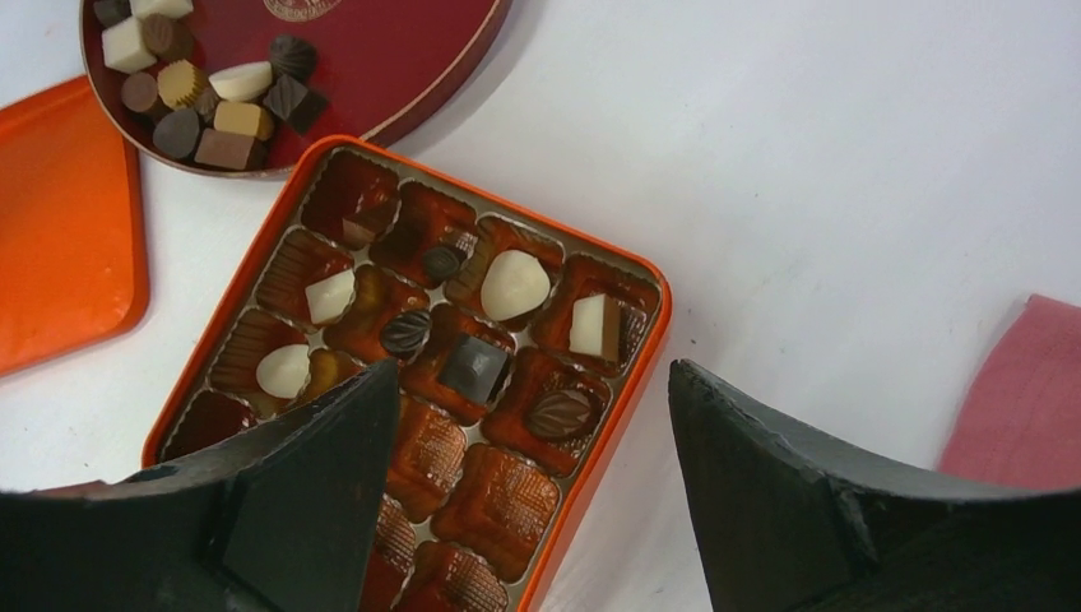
Can you estimate how wide the chocolate at (478,362) actually is?
[1] 0.014 m
[2] 0.027 m
Answer: 2
camera to the orange lid at (73,242) distance pls
[1] 0.667 m
[2] 0.348 m
Answer: 2
Please tell me the depth of the red plate at (403,47) as seen from the camera.
[1] 0.651 m
[2] 0.321 m
[3] 0.078 m
[4] 0.158 m
Answer: 2
Using depth, how far is the chocolate at (478,362) from the orange box at (493,487)?
[1] 0.033 m
[2] 0.012 m
[3] 0.020 m
[4] 0.056 m
Answer: 4
